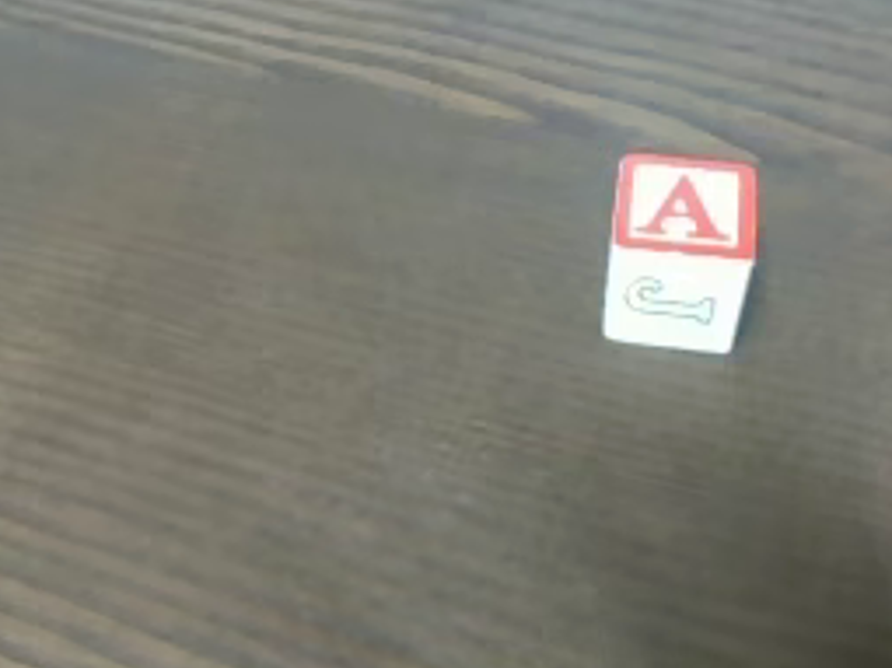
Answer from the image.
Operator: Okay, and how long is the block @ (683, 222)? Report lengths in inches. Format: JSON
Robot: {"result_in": 1.6}
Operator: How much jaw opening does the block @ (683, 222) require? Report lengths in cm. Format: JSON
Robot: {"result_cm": 2.9}
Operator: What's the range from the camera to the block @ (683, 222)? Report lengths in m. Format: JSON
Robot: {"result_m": 0.240}
